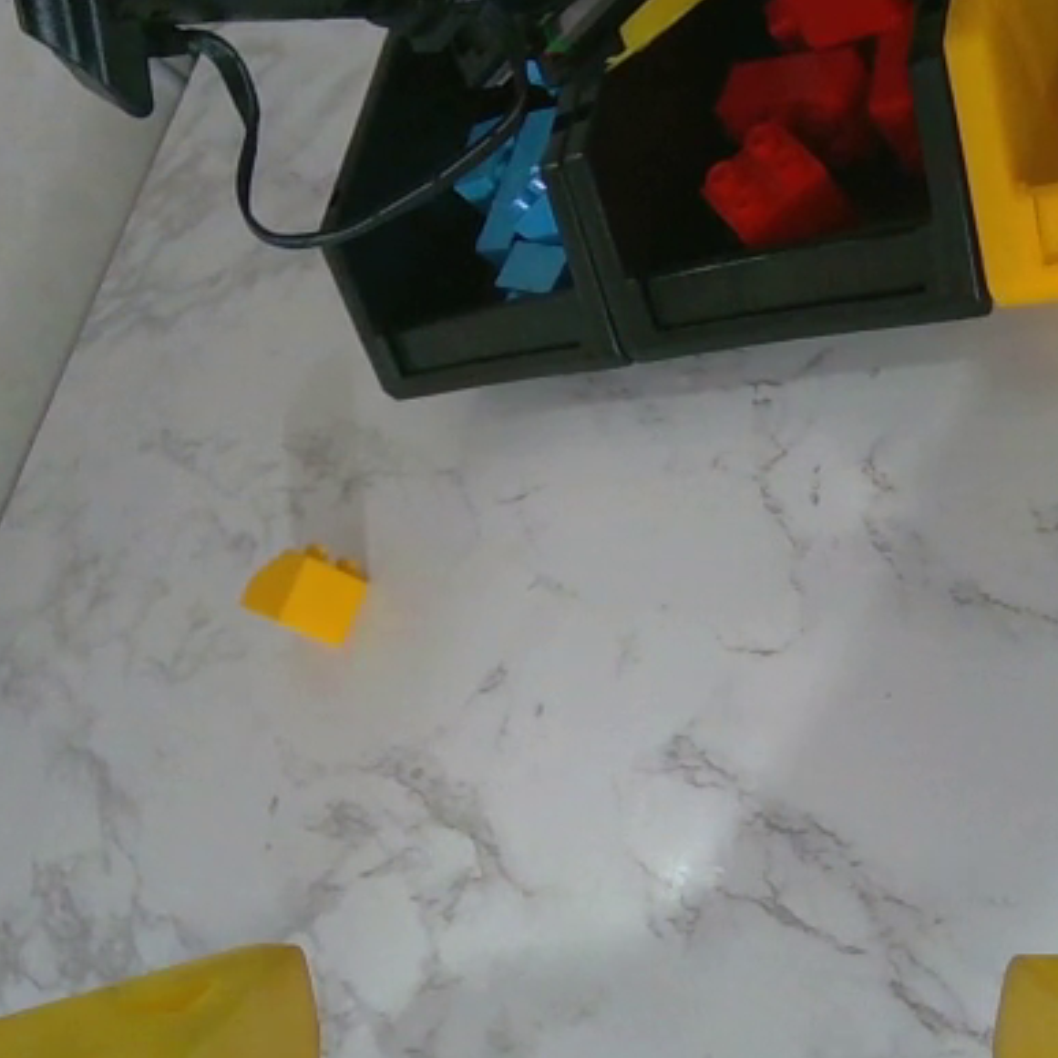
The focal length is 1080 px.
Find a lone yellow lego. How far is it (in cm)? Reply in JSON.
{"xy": [304, 594], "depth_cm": 41.7}
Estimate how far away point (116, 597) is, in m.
0.556
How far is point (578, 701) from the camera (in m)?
0.355
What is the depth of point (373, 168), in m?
0.402
